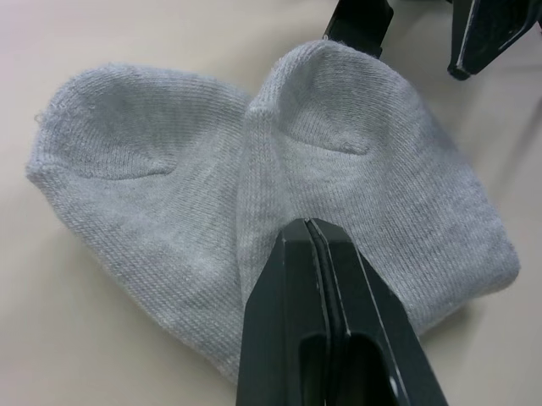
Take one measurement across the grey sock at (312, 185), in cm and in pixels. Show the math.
True span ≈ 11.6 cm
Edge pixels: (88, 244), (455, 148)
Span in pixels = √((455 − 88)² + (244 − 148)²) = 379 px
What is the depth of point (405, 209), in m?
0.100
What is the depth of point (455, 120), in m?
0.168
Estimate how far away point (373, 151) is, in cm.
11.4
